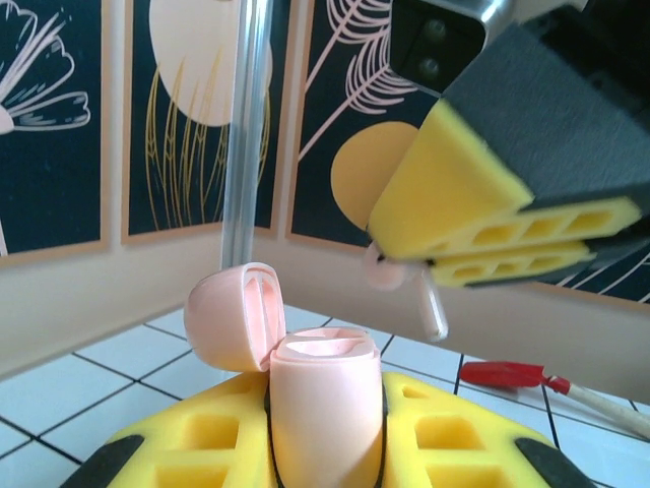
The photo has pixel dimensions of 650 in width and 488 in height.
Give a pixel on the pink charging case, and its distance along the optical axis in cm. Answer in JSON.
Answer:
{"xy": [325, 402], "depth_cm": 6.3}

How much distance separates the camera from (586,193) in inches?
3.41

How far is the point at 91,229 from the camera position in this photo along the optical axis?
19.10 inches

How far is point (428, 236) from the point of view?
0.331ft

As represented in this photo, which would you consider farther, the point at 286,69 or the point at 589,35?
the point at 286,69

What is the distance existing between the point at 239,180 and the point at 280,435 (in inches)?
27.06

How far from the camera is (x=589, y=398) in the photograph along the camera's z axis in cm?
44.4

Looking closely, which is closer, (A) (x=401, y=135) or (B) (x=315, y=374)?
(B) (x=315, y=374)

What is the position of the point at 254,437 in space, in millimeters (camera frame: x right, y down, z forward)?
(-11, 31, 66)

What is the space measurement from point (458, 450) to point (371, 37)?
2.161ft

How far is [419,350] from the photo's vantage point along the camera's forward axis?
0.562m

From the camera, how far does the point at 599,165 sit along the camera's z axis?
8.8 centimetres

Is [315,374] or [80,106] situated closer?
[315,374]

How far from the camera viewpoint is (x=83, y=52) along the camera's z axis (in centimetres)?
43.5

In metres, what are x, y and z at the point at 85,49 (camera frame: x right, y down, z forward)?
(-0.261, -0.216, 0.437)

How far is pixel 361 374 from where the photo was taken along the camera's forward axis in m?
0.066

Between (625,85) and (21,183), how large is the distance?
487 millimetres

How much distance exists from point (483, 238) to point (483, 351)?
0.564 meters
